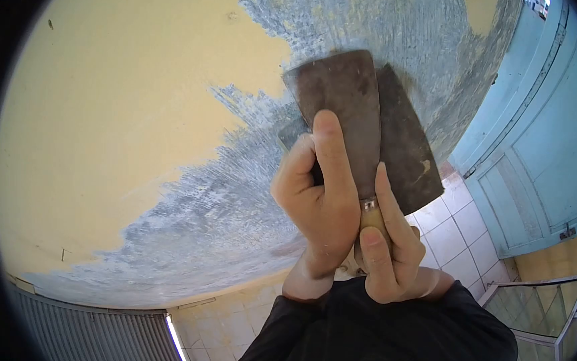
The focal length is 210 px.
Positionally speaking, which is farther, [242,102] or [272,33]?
[242,102]

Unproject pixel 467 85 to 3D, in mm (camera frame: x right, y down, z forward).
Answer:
(283, -158, 212)

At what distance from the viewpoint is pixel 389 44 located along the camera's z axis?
0.138m

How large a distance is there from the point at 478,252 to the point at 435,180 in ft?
5.654

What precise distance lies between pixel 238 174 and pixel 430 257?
61.79 inches

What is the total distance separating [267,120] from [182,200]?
0.489 ft

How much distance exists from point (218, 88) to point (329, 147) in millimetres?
93

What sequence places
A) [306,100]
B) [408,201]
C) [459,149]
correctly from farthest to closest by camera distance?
[459,149]
[408,201]
[306,100]

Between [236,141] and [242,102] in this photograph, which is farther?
[236,141]

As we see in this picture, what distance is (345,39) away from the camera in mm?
128

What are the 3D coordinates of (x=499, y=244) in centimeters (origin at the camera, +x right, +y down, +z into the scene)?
(169.9, 52.6, 93.8)

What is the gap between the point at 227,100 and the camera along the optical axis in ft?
0.481

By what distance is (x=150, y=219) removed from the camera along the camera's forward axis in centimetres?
23.8

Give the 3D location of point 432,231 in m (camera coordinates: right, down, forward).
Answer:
(1.089, 0.388, 1.254)

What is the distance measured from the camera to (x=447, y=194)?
1.320 metres

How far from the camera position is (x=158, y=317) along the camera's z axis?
4.858 feet

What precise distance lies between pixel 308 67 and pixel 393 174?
0.116 meters

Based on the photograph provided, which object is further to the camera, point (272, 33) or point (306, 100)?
point (306, 100)

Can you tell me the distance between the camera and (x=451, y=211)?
1.250 metres

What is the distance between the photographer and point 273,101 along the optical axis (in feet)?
0.541

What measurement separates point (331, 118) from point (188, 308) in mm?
2195

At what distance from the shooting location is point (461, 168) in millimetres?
1334

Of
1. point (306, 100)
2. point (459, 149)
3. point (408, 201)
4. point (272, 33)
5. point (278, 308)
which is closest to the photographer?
point (272, 33)
